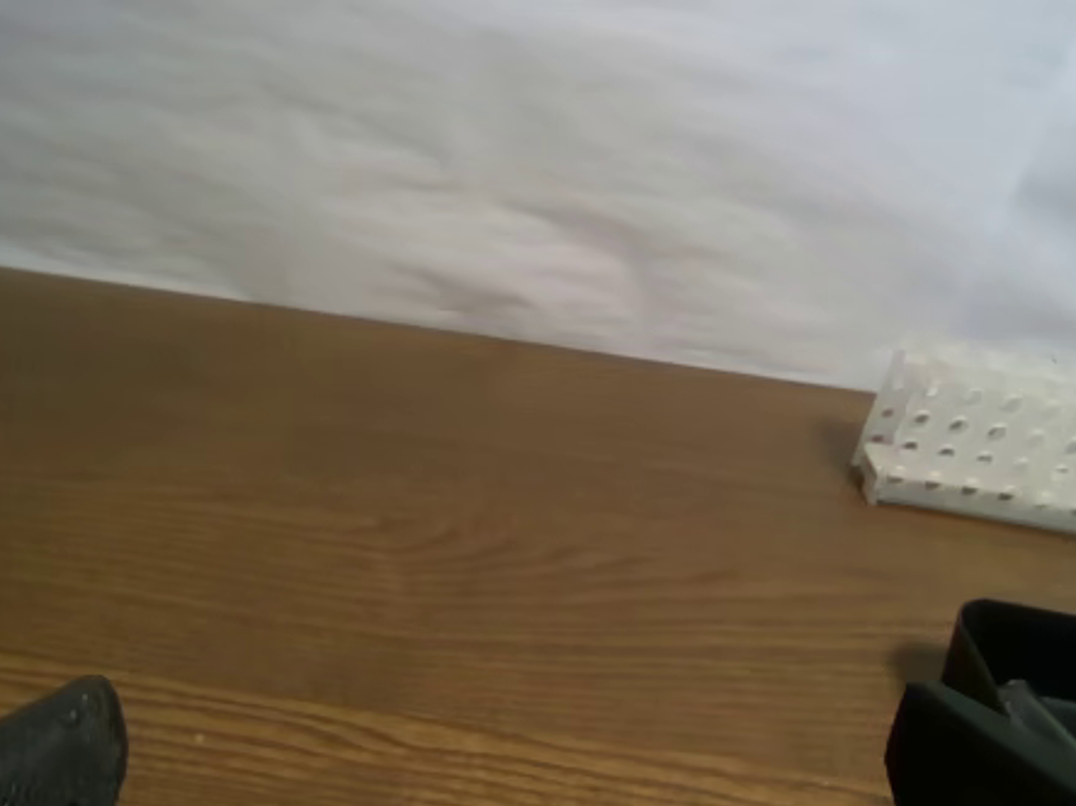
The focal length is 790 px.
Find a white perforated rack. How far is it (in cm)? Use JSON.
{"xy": [1016, 438], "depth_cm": 44.7}
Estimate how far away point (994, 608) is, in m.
0.344
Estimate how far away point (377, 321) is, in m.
0.645
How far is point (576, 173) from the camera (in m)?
0.574
